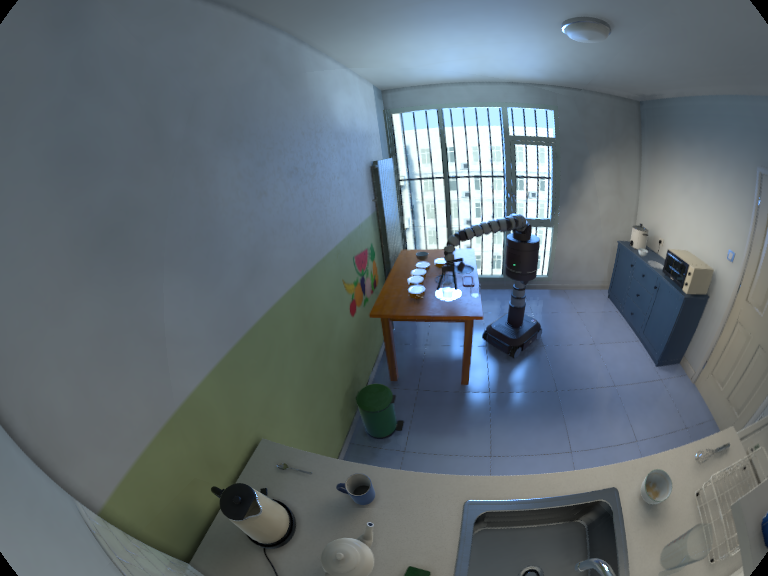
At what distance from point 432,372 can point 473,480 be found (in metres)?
1.698

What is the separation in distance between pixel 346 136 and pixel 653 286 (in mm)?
3149

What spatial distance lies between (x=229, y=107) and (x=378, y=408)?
5.841 ft

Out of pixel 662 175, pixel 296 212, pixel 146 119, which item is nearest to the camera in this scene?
pixel 146 119

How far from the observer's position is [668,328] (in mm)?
1608

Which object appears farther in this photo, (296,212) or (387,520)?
(296,212)

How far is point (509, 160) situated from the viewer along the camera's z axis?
9.019 ft

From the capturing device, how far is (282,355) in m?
1.164

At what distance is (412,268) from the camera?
261.2 cm

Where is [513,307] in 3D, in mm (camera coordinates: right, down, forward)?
(1187, 179, 2385)

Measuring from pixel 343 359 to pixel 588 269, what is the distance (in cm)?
333.0

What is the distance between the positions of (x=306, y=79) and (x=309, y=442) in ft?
6.571

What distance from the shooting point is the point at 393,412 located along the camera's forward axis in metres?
1.817

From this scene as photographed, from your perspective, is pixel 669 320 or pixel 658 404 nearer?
pixel 658 404

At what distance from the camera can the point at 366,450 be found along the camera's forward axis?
177.1 centimetres

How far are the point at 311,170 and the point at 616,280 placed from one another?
3.583 metres

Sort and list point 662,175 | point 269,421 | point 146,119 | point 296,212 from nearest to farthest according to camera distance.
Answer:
point 146,119
point 269,421
point 296,212
point 662,175

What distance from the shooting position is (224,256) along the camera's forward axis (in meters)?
0.838

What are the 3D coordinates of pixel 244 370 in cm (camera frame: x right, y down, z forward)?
(-51.6, 30.5, 92.0)

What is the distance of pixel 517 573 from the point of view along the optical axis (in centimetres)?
48.3

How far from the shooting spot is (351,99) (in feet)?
6.108

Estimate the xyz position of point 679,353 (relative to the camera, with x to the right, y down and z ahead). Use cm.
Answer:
(293.0, 65.0, 161.2)

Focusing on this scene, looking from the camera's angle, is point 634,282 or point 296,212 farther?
point 634,282
